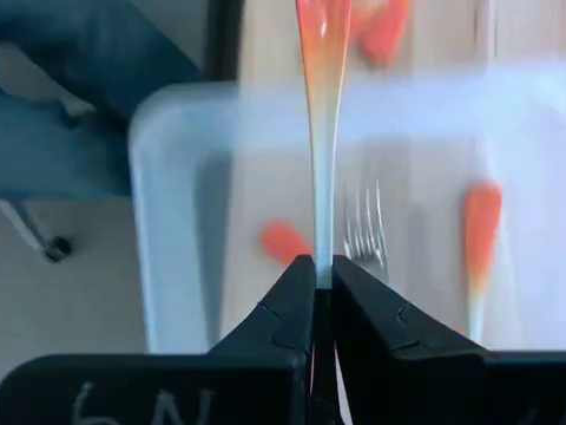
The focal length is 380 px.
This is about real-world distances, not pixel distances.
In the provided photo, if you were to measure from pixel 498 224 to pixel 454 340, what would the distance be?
0.173 meters

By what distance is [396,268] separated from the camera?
0.676 feet

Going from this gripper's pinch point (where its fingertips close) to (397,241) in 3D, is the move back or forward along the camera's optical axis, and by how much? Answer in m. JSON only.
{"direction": "forward", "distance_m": 0.098}

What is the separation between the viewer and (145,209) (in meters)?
0.206

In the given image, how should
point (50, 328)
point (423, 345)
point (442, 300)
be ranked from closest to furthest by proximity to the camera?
point (423, 345) < point (442, 300) < point (50, 328)

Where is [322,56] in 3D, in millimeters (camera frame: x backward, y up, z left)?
(-107, 44, -11)

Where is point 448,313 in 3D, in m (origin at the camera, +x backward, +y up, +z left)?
(-0.204, -0.054, -0.090)

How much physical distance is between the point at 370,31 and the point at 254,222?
12.6 cm

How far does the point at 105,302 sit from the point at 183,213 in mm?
801

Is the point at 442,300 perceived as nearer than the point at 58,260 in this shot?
Yes

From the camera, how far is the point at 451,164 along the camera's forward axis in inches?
8.30

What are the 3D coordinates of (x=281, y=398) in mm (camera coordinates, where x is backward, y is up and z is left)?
(-34, -16, 0)

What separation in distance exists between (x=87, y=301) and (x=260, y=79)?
0.855 metres

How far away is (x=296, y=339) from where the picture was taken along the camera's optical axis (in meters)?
0.062

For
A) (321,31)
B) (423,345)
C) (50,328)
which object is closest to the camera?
(423,345)

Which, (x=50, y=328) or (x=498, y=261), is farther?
(x=50, y=328)

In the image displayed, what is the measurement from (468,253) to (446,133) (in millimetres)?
67

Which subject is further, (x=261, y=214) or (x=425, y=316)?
(x=261, y=214)

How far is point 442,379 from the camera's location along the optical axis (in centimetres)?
4.7

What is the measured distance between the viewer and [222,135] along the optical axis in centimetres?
21.1

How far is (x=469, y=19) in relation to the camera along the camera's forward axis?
0.712 ft

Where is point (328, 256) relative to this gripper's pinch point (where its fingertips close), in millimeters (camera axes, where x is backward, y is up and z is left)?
(5, 6, 1)

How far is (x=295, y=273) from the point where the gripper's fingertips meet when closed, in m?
0.021

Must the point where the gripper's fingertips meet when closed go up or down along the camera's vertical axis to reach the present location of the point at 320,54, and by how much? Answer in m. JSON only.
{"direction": "up", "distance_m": 0.062}

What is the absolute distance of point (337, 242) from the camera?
8.15 inches

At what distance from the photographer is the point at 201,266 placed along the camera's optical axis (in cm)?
20.6

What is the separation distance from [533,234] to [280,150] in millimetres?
149
